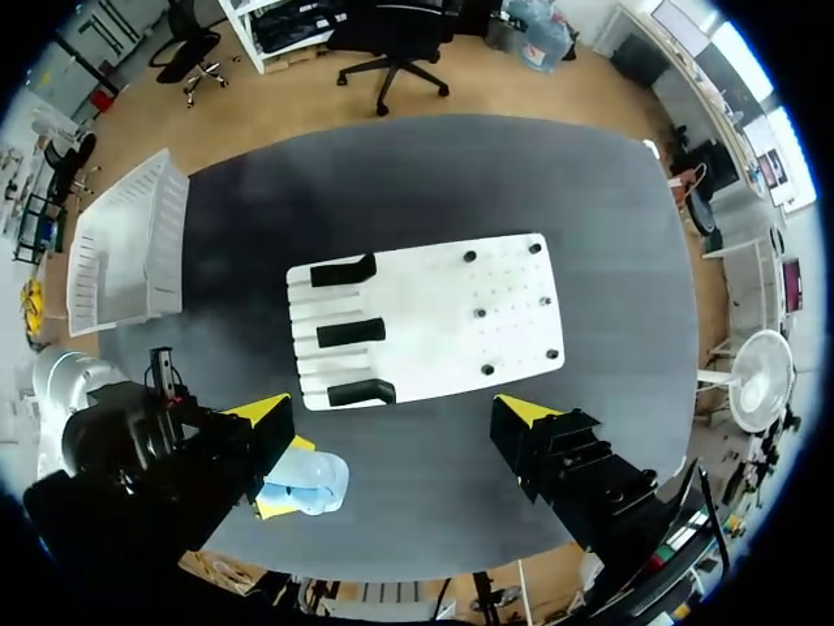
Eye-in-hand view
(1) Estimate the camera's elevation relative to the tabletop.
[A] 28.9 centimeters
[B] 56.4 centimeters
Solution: A
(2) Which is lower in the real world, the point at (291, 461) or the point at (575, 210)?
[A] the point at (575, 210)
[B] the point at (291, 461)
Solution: A
